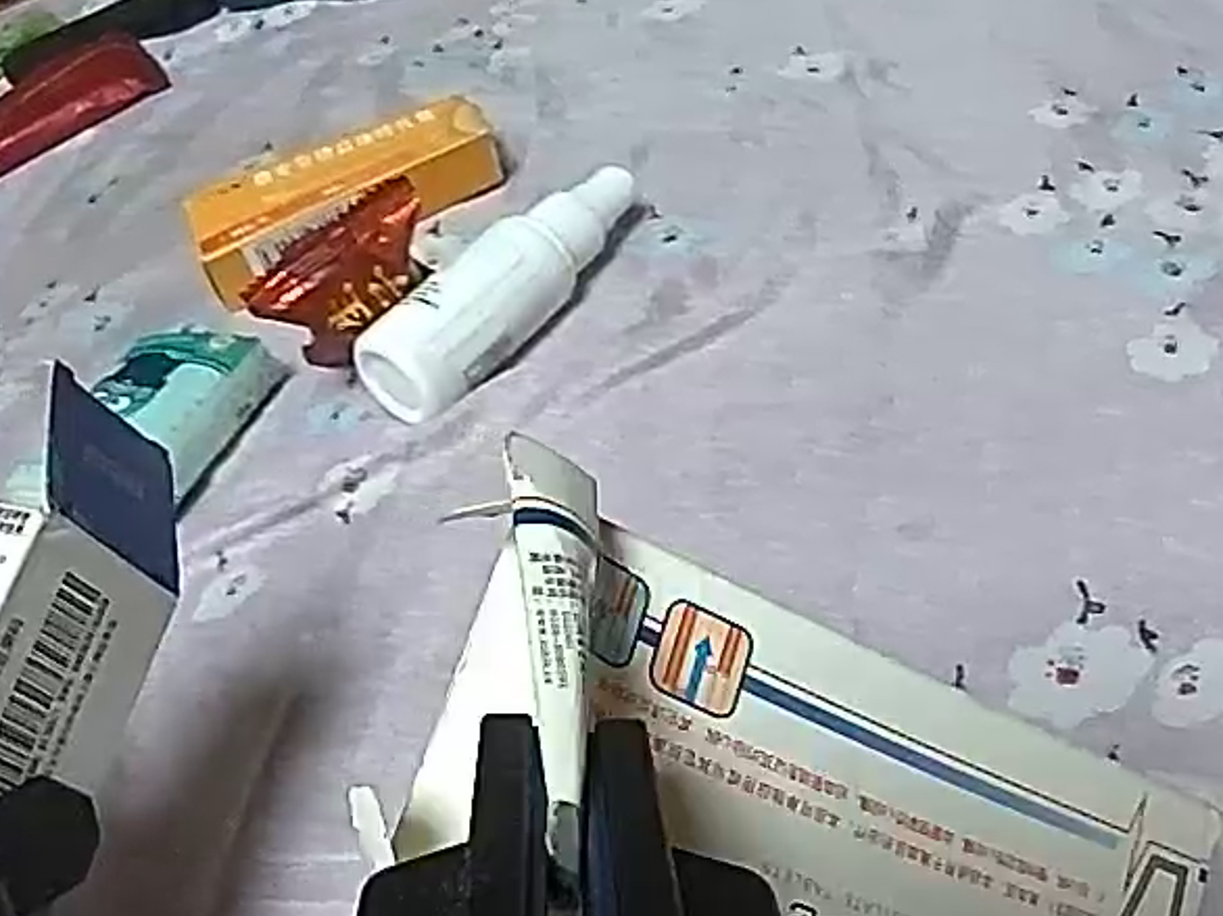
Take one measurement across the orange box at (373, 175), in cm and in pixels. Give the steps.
Real span ~ 10.4 cm
Opposite edges: (197, 255), (486, 125)
Span in pixels = sqrt((486 - 197)**2 + (255 - 125)**2) = 317 px
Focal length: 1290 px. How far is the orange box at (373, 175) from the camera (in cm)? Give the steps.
Depth = focal length * real span / span in pixels = 1290 * 10.4 / 317 = 42.3 cm
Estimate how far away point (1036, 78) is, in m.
0.37
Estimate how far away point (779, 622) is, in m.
0.14
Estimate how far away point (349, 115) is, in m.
0.52
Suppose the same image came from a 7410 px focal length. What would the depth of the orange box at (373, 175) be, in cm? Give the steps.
Depth = focal length * real span / span in pixels = 7410 * 10.4 / 317 = 243.1 cm
